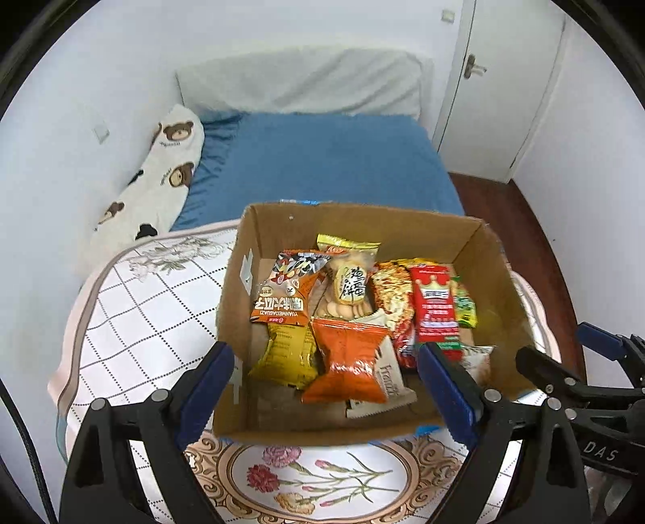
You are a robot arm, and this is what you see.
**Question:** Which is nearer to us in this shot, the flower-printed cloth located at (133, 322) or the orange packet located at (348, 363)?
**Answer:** The orange packet.

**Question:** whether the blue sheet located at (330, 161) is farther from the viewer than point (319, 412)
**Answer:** Yes.

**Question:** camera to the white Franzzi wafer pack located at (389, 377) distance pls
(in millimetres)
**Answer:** ~238 millimetres.

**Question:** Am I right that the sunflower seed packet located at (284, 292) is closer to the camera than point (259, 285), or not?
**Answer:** Yes.

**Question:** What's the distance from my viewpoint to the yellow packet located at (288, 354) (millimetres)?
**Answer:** ~248 millimetres.

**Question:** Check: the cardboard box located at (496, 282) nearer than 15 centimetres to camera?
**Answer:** No.

